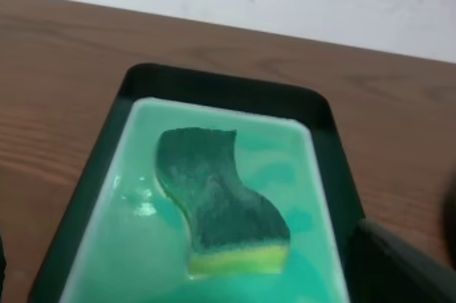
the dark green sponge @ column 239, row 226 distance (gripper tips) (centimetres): 18
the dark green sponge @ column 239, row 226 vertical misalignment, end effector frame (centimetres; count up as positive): -12
